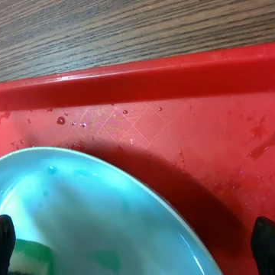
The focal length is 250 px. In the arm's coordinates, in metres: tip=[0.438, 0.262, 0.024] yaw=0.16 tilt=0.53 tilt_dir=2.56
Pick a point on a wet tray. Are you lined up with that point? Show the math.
Wet tray: pixel (257, 99)
Where the gripper would land: (151, 208)
Gap right in the image ≈ 0.042 m
Gap up in the image ≈ 0.049 m
Image right, in the arm's axes = (cos(yaw), sin(yaw)) = (cos(0.16), sin(0.16)) = (0.987, 0.159)
Image up, in the arm's axes = (-sin(yaw), cos(yaw)) = (-0.159, 0.987)
Move = gap right × image right + gap up × image up = 0.042 × (0.987, 0.159) + 0.049 × (-0.159, 0.987) = (0.034, 0.055) m
New position = tip + move = (0.438, 0.262) + (0.034, 0.055) = (0.472, 0.317) m
Distance to move = √(0.034² + 0.055²) = 0.065 m
Lined up (within 0.02 m)? 0.065 ≥ 0.02, so no
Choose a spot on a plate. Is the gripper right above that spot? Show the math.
Plate: pixel (89, 206)
Where the gripper would land: (151, 208)
Gap right in the image ≈ -0.035 m
Gap up in the image ≈ -0.004 m
Image right, in the arm's axes = (cos(yaw), sin(yaw)) = (cos(0.16), sin(0.16)) = (0.987, 0.159)
Image up, in the arm's axes = (-sin(yaw), cos(yaw)) = (-0.159, 0.987)
Move = gap right × image right + gap up × image up = -0.035 × (0.987, 0.159) + (-0.004) × (-0.159, 0.987) = (-0.034, -0.010) m
New position = tip + move = (0.438, 0.262) + (-0.034, -0.010) = (0.404, 0.252) m
Distance to move = √((-0.034)² + (-0.010)²) = 0.035 m
Lined up (within 0.02 m)? 0.035 ≥ 0.02, so no
